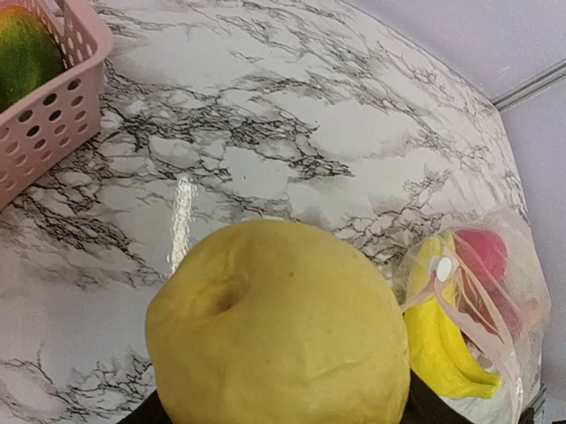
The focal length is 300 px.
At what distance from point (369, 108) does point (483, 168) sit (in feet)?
0.927

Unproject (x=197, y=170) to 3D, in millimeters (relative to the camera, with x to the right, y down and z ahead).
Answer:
(-66, -35, 210)

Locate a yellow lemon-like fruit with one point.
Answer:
[279, 326]

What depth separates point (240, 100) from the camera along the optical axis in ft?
0.798

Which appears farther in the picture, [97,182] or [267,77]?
[267,77]

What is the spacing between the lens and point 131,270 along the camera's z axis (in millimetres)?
171

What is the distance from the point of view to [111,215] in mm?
173

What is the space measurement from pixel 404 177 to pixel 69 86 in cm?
31.9

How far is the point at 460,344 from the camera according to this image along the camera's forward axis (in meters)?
0.244

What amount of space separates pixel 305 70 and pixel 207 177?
0.170 m

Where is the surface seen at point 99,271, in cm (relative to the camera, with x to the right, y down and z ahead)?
(-11.9, 3.4, 16.1)

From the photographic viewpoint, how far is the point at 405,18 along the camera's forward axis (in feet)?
1.436

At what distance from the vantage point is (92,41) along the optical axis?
0.113m

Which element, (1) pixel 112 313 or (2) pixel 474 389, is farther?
(2) pixel 474 389

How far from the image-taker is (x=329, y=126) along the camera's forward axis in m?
0.284

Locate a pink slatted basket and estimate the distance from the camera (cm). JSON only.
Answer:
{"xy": [54, 133], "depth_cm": 13.0}

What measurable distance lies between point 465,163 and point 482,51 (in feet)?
1.031

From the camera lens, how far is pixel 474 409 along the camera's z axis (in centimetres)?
29.3

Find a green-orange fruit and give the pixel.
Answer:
(22,53)

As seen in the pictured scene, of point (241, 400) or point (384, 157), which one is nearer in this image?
point (241, 400)
